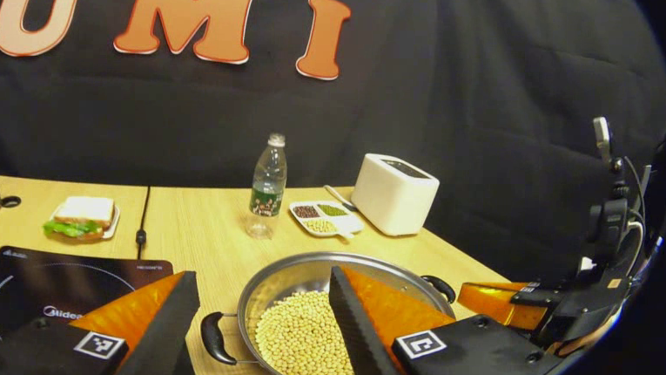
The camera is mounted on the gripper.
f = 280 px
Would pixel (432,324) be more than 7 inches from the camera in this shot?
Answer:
no
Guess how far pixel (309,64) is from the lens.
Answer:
28 inches
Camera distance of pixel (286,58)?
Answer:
26 inches
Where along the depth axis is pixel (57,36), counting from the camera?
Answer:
12 inches
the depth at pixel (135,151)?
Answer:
22 inches
